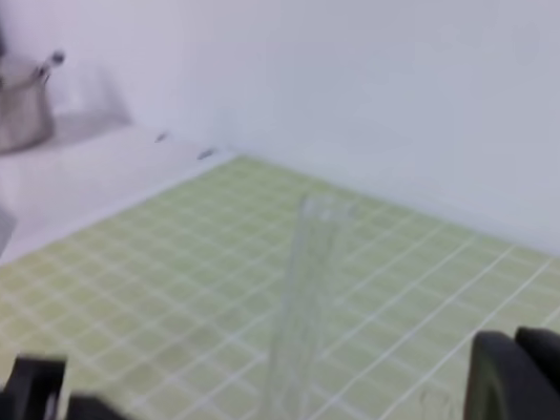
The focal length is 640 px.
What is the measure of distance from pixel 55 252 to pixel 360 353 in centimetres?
45.6

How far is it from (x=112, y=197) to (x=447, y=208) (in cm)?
51.5

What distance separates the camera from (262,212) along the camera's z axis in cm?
91.4

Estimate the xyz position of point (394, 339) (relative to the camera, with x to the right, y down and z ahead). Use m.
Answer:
(0.115, 0.131, 0.640)

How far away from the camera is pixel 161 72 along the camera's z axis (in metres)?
1.21

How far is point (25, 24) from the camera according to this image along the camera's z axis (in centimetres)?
153.9

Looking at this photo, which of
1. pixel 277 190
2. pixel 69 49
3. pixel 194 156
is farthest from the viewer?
pixel 69 49

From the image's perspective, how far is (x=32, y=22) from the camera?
1511mm

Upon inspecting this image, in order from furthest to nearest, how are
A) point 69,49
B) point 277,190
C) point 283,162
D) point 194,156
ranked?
point 69,49, point 194,156, point 283,162, point 277,190

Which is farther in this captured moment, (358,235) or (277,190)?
(277,190)

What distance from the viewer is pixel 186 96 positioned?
1180mm

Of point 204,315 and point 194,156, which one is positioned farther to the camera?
point 194,156

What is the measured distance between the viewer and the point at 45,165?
1176 mm

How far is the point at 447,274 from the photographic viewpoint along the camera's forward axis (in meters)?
0.74

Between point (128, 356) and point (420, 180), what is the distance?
0.45 m

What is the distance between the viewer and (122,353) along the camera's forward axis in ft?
2.15

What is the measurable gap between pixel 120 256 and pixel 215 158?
33.6 cm

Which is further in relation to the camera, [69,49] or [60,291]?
[69,49]

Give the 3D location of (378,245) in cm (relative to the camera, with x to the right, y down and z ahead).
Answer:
(12.5, 4.5, 80.7)

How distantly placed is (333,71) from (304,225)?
0.22 meters

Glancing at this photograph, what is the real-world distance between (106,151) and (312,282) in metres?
0.63

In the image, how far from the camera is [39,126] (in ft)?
4.20

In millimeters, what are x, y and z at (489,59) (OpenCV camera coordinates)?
(234, -168, 735)
